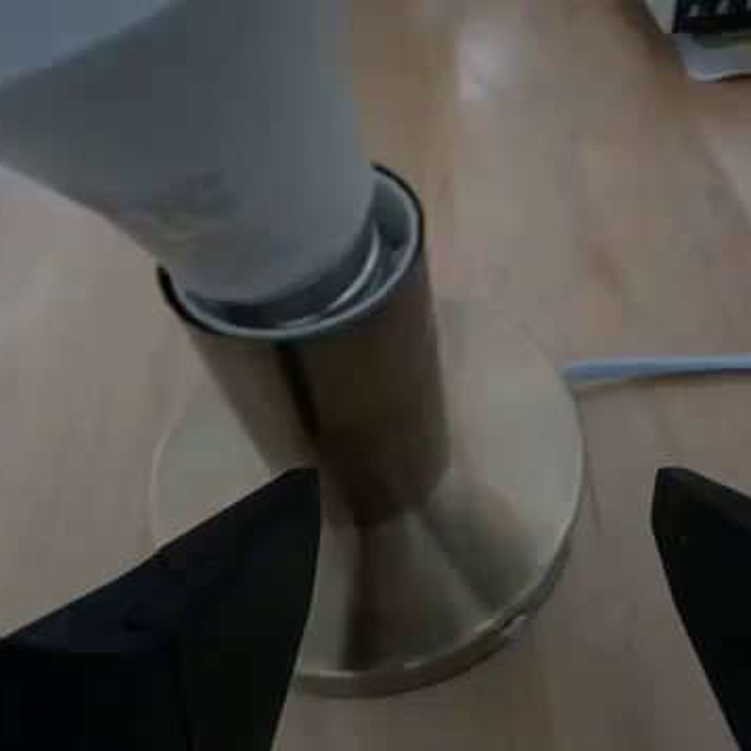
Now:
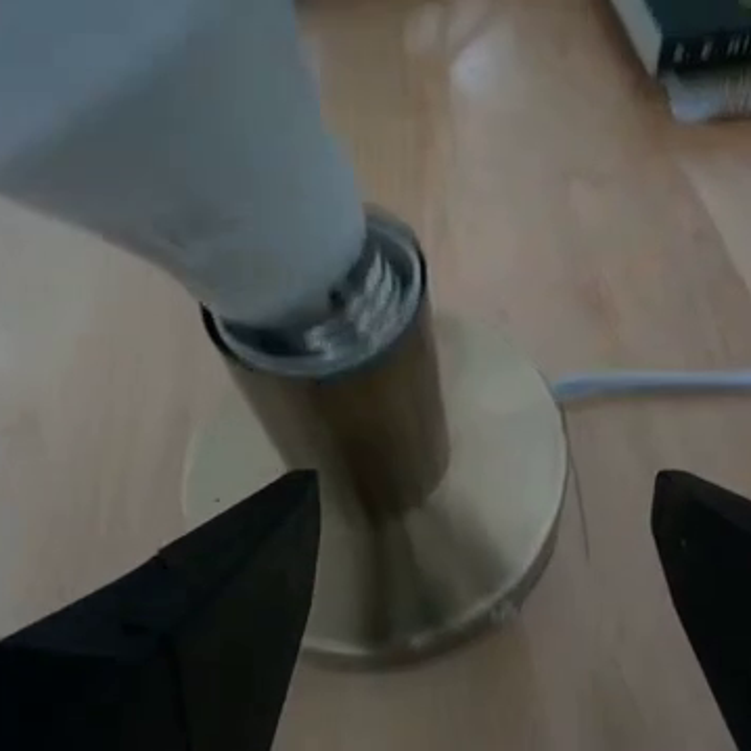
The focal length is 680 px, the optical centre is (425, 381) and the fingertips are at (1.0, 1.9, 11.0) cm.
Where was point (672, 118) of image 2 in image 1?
[687, 78]
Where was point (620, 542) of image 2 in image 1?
[633, 546]
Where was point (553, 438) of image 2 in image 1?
[567, 429]
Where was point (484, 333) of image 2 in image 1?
[488, 314]
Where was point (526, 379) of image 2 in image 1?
[534, 364]
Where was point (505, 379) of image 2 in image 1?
[511, 365]
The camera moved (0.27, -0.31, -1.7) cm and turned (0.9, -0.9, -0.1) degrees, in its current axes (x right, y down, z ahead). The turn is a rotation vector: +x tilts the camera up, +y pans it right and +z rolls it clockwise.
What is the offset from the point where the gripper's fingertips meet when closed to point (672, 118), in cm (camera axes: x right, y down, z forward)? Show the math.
Match in image 1: (687, 78)
Lens distortion: small
Without the rotation = (687, 78) rotated by (-0.9, 0.9, 0.1) degrees = (698, 89)
Parallax in y = 89 - 118 = -29 px
Pixels from centre = 89 - 381 = -292 px
Depth = (focal length * move down - pixels from centre * move ahead) / parallax = (680 * (-0.31) - (-292) * (-1.7)) / (-29) = (-210.8 - 496.4) / (-29) = -707.2 / (-29) = 24.4 cm
Right of the camera = (x - centre x) * depth / focal length = (672 - 425) * 24.4 / 680 = 8.9 cm
Down from the camera = (y - centre y) * depth / focal length = (118 - 381) * 24.4 / 680 = -9.4 cm
From the fingertips = (right, down, depth) - fingertips = (8.9, -9.4, 24.4) - (1.0, 1.9, 11.0) = (7.9, -11.3, 13.4) cm
Is that point where the fingertips would close? no
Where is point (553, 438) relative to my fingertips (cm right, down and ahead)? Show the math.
Match in image 1: (567, 429)
Lens distortion: small
Without the rotation = (567, 429) rotated by (-0.9, 0.9, 0.1) degrees = (578, 440)
Parallax in x = 578 - 553 = 25 px
Pixels from centre = 578 - 425 = 153 px
Depth = (focal length * move right - pixels from centre * move ahead) / parallax = (680 * 0.27 - 153 * (-1.7)) / 25 = (183.6 - (-260.1)) / 25 = 443.7 / 25 = 17.7 cm
Right of the camera = (x - centre x) * depth / focal length = (553 - 425) * 17.7 / 680 = 3.3 cm
Down from the camera = (y - centre y) * depth / focal length = (438 - 381) * 17.7 / 680 = 1.5 cm
From the fingertips = (right, down, depth) - fingertips = (3.3, 1.5, 17.7) - (1.0, 1.9, 11.0) = (2.3, -0.4, 6.7) cm
Is that point where the fingertips would close? no
